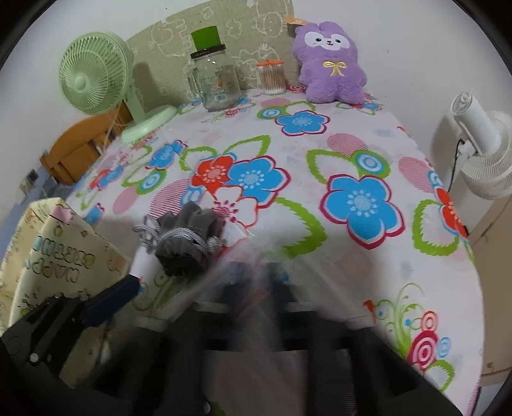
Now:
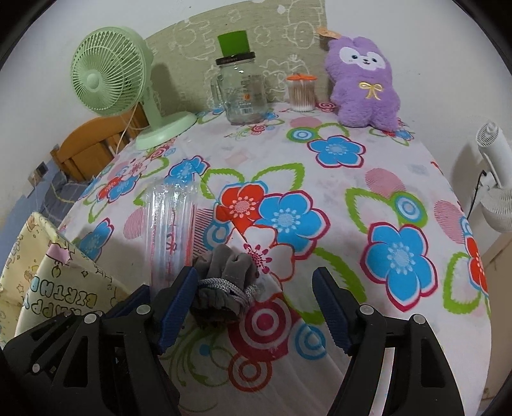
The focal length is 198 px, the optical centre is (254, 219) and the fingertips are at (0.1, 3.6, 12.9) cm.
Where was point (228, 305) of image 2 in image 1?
[191, 252]
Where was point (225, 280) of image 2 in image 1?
[189, 230]
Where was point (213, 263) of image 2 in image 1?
[180, 217]
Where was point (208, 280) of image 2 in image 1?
[174, 230]
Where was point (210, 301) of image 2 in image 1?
[175, 248]
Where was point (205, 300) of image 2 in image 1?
[170, 247]
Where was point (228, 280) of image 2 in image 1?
[192, 230]
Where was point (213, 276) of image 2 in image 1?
[179, 226]
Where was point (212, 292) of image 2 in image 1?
[176, 240]
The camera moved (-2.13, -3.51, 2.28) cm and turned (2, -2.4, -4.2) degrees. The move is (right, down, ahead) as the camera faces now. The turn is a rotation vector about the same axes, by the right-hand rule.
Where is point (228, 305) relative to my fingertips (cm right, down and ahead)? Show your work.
Same point in image 1: (191, 252)
Lens distortion: too large to triangulate
Estimated depth ≈ 11.7 cm
Right of the camera ≈ -1.6 cm
Down from the camera ≈ 5.5 cm
Offset = (right, down, depth) − fingertips = (-1.6, 5.5, 11.7) − (0.1, 3.6, 12.9) = (-1.7, 1.9, -1.2) cm
Between the fingers? maybe
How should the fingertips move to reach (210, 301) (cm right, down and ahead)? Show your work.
Same point in image 1: (175, 248)
Lens distortion: too large to triangulate
Estimated depth ≈ 11.7 cm
Right of the camera ≈ -2.8 cm
Down from the camera ≈ 5.3 cm
Offset = (right, down, depth) − fingertips = (-2.8, 5.3, 11.7) − (0.1, 3.6, 12.9) = (-2.9, 1.7, -1.2) cm
Between the fingers? maybe
